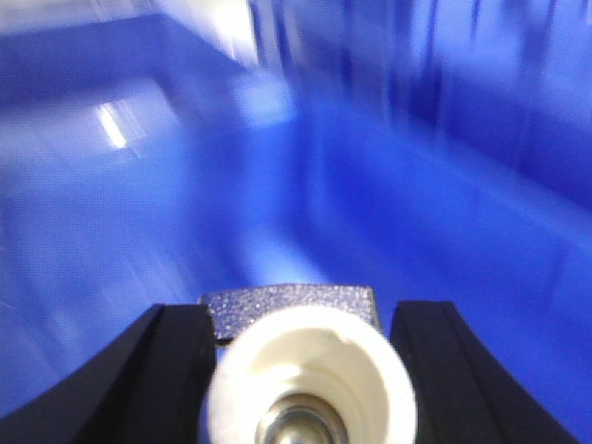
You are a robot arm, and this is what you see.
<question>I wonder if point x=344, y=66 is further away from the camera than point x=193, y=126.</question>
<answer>Yep</answer>
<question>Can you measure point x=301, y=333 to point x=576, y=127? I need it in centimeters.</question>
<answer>About 38.9cm</answer>
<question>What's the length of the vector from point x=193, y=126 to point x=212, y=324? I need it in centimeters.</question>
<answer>About 36.4cm</answer>
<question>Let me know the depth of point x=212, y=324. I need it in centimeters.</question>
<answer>About 10.9cm</answer>
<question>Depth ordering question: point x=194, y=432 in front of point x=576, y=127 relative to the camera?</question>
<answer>Yep</answer>
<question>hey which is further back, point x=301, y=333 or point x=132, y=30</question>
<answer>Point x=132, y=30</answer>
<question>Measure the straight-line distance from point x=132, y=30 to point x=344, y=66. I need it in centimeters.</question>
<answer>About 38.4cm</answer>
